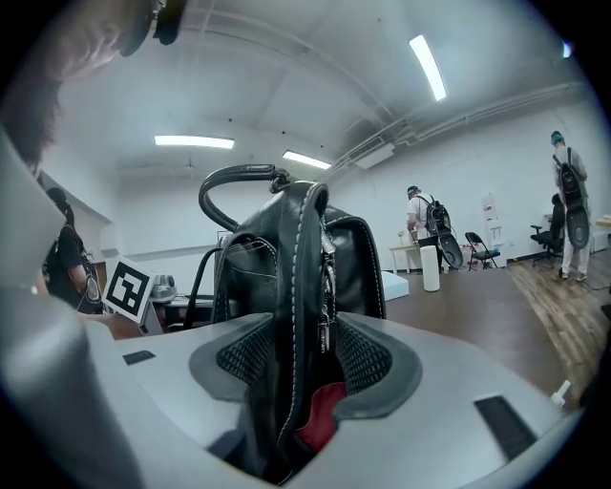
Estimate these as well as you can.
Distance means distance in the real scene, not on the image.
### distance point (x=364, y=129) and point (x=331, y=146)
91 centimeters

### So how far is point (x=194, y=154) from point (x=378, y=142)?
My estimate is 399 centimeters.

### Depth reading at point (x=250, y=205)?
I'd estimate 362 centimeters.

